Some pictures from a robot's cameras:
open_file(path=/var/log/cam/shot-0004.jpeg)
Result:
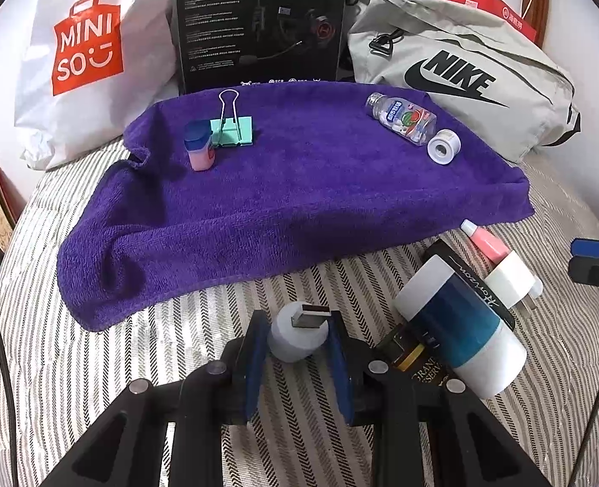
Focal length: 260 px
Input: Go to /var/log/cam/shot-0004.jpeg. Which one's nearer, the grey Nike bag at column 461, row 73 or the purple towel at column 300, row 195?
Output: The purple towel.
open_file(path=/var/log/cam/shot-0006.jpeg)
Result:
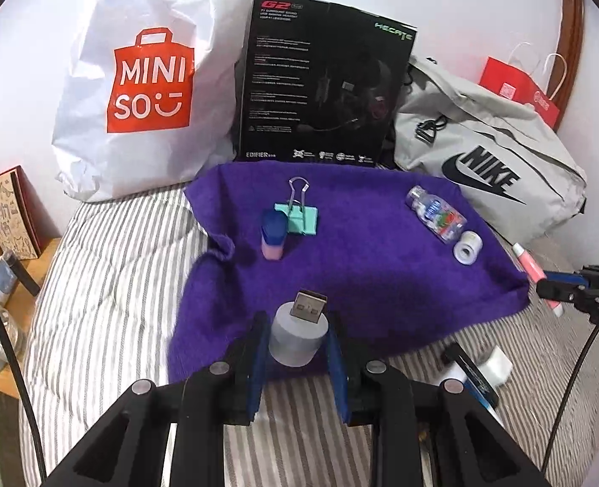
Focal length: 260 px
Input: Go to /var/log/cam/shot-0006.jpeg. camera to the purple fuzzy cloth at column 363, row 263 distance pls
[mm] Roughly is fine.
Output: 242 mm.
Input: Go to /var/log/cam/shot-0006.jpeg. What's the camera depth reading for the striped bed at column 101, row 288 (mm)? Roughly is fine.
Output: 183 mm.
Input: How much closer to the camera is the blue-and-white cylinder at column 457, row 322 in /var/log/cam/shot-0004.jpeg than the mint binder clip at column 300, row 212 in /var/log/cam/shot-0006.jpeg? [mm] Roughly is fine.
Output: 155 mm.
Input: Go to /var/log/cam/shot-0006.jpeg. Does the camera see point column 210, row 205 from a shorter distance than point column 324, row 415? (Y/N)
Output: N.
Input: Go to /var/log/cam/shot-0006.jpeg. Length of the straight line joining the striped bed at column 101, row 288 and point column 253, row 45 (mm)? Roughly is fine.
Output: 295 mm.
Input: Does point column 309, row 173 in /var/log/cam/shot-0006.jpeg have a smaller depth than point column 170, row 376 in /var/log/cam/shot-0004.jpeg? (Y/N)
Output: N.
